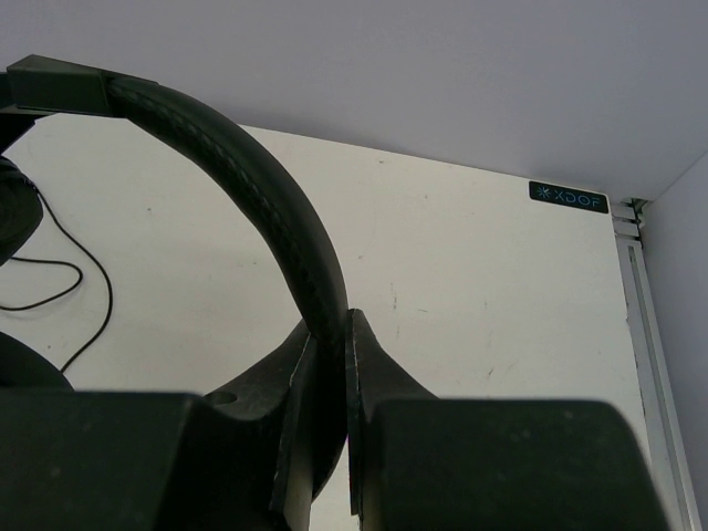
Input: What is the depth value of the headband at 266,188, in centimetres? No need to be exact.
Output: 11
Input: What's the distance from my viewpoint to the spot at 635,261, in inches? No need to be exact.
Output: 23
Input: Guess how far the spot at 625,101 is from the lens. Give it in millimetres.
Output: 489
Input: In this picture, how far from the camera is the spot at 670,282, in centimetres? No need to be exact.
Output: 54
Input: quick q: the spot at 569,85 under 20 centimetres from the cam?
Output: no
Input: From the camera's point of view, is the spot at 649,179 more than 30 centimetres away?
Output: yes
